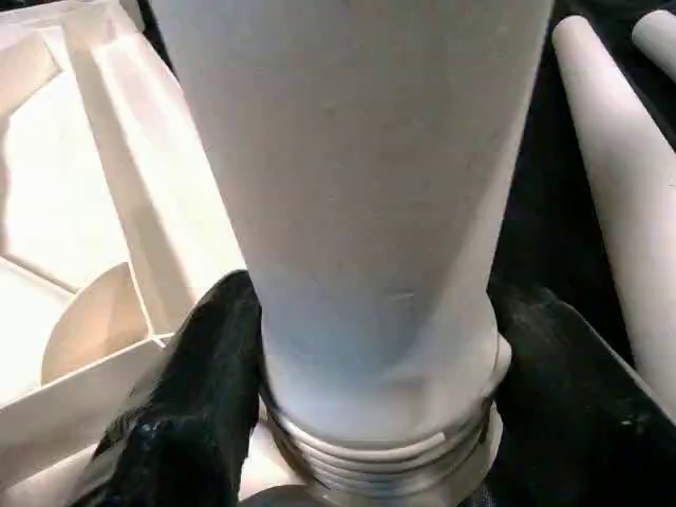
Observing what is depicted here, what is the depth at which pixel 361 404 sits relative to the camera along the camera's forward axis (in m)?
0.073

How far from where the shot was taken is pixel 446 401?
7.4cm

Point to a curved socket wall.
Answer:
(89, 318)
